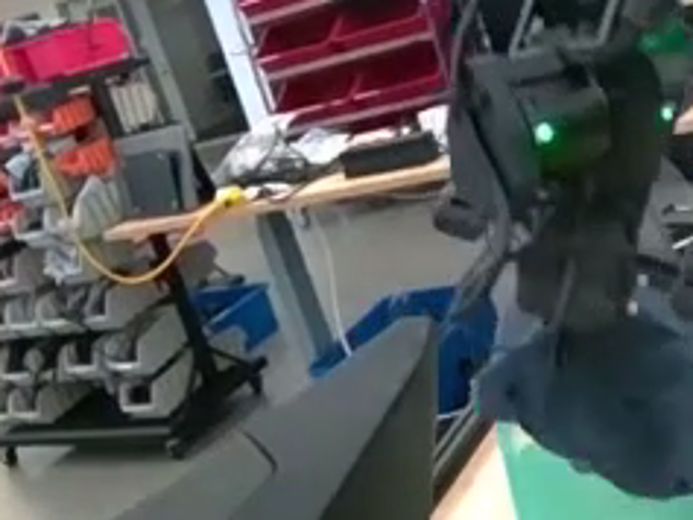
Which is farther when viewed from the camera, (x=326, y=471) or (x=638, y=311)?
(x=638, y=311)

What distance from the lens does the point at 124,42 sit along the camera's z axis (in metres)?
3.106

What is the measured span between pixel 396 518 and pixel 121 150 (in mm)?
2929

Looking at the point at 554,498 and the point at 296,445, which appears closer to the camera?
the point at 296,445

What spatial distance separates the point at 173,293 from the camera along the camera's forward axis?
3.201m

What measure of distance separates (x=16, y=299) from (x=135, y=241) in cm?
58.1

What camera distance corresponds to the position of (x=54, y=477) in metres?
3.387

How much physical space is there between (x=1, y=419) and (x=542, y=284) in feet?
11.092

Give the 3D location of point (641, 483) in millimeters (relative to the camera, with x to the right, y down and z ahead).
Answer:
(176, 133, 551)

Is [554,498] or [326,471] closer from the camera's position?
[326,471]

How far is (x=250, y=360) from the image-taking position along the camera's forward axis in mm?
3447

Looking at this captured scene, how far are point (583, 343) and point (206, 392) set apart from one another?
285.3 cm

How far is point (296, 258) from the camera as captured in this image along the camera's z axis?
10.355ft

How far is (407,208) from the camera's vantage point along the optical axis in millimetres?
4658

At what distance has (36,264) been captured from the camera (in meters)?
3.123

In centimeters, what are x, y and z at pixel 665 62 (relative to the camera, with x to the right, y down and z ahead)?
(16.3, -10.1, 46.2)

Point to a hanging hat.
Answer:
(621, 395)

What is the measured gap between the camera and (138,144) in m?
2.870
